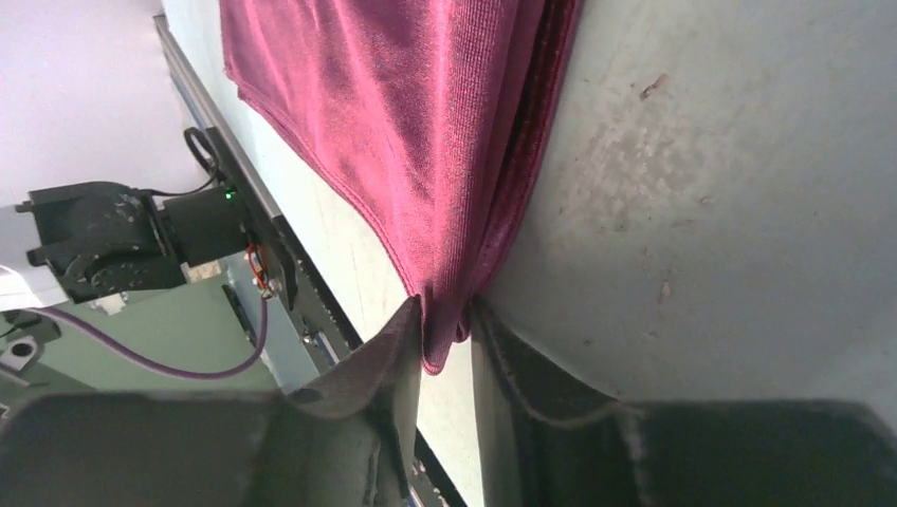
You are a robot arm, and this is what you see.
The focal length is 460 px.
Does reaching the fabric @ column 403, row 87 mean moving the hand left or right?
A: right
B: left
B
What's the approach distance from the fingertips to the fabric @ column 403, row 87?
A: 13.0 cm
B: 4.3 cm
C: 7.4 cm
B
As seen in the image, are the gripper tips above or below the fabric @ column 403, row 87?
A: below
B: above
A
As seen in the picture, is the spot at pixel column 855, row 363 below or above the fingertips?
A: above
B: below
B
